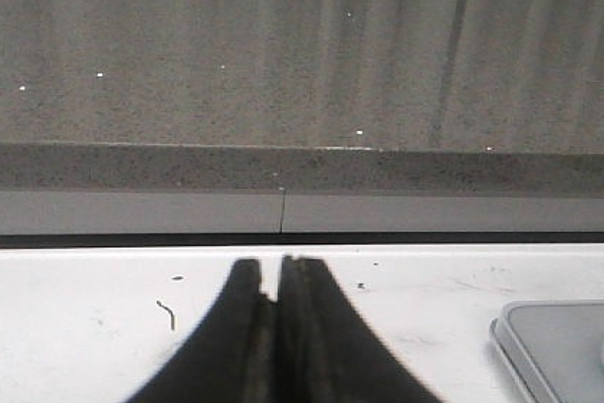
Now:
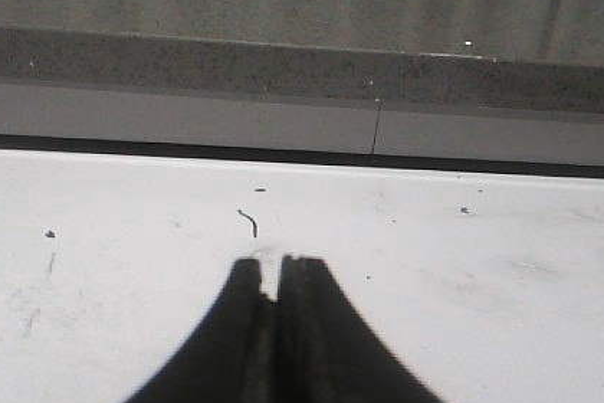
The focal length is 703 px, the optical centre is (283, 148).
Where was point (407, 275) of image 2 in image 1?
hidden
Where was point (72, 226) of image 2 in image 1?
[0, 332]
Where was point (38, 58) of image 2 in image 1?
out of view
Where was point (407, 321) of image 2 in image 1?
out of view
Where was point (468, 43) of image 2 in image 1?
[360, 133]
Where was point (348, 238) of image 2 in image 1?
hidden
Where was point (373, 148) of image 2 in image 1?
[280, 227]
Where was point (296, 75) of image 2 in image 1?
[207, 171]
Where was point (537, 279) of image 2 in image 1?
[420, 353]
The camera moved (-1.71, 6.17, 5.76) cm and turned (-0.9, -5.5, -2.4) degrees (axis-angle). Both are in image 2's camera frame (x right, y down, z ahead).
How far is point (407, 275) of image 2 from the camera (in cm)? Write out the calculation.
Match in image 1: hidden, so can't triangulate
Depth ≈ 42.9 cm
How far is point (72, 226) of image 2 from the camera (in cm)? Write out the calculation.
Match in image 1: (0, 332)
Lens distortion: small
With the camera's turn undone = (0, 332) rotated by (0.9, 5.5, 2.4) degrees = (70, 304)
Parallax in y = 304 - 226 = 78 px
Pixels from centre = 304 - 148 = 156 px
Depth = (focal length * move down - pixels from centre * move ahead) / parallax = (703 * 6.17 - 156 * 5.76) / 78 = (4337.51 - 898.56) / 78 = 3438.95 / 78 = 44.1 cm
